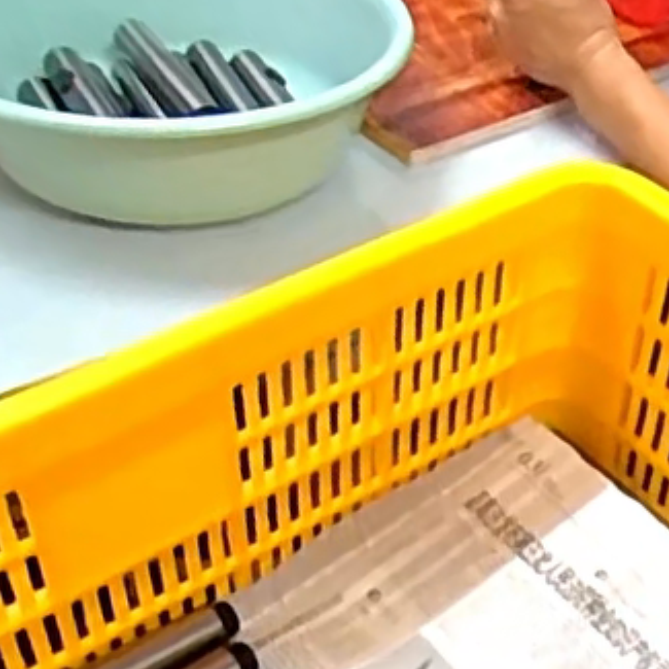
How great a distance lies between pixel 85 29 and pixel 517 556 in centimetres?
46.8

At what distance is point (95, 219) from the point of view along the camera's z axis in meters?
0.713

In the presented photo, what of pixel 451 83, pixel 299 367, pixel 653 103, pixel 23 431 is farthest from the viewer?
pixel 451 83

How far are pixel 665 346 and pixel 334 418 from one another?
0.192 meters

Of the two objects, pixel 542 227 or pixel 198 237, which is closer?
pixel 542 227

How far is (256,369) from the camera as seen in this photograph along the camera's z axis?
56.1cm

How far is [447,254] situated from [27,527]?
0.795ft

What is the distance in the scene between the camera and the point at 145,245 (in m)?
0.707

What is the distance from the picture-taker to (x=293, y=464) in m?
0.624

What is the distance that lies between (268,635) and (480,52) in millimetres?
508

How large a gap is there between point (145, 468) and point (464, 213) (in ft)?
0.667

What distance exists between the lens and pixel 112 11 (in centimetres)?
83.3

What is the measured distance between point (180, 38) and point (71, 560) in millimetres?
436

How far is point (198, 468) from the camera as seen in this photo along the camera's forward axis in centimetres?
57.6

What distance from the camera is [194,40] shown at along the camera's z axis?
2.803 ft

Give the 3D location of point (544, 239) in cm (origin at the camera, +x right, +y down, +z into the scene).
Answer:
(11.5, -5.2, 62.8)

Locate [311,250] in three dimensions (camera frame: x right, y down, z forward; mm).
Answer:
(-14, -54, 744)

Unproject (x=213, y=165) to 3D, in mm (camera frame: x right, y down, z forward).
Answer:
(-69, -97, 678)

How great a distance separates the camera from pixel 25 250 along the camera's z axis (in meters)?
0.701

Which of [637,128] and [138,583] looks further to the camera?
[637,128]

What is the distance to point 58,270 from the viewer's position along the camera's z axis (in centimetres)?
69.3

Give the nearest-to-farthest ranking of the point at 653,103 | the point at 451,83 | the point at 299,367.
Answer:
the point at 299,367
the point at 653,103
the point at 451,83

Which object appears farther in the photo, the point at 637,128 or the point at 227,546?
the point at 637,128
